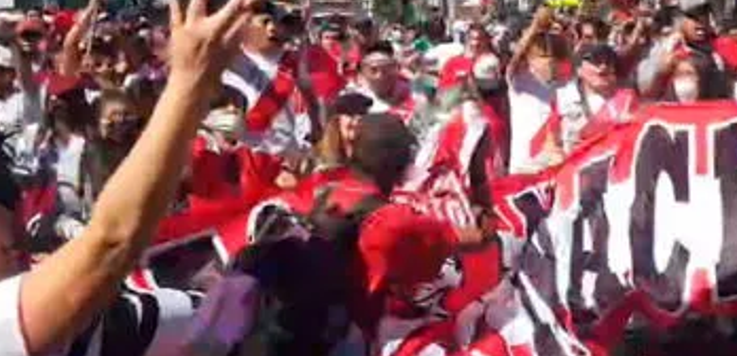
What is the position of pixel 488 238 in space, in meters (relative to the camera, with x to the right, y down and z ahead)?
(0.45, 0.23, 6.08)

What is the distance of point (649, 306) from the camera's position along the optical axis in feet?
22.8

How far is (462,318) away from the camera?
6.61 meters

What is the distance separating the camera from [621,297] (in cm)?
693

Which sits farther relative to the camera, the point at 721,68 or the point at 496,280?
the point at 721,68

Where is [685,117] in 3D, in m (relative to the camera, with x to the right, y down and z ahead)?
(1.44, -0.28, 7.32)

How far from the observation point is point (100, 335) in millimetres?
4419

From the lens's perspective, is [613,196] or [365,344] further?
[613,196]

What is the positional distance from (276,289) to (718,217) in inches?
145

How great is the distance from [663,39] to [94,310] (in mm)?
8656

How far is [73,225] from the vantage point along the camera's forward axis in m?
6.42

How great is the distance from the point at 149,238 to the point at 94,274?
10 cm

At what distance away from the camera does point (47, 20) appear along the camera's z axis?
47.1 ft

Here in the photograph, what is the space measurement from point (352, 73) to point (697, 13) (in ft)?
8.79

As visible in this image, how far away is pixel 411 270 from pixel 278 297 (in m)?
0.37

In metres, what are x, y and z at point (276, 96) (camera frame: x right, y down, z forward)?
(-0.51, -0.45, 9.09)

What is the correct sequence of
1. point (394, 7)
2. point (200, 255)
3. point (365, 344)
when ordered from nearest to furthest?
point (365, 344)
point (200, 255)
point (394, 7)

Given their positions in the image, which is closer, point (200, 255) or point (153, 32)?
point (200, 255)

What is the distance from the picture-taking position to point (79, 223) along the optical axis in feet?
21.3

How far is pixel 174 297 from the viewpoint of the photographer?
536 centimetres

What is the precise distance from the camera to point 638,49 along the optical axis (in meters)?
11.2

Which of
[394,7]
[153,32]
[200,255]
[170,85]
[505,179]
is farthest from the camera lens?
[394,7]

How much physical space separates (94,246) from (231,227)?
4047 millimetres
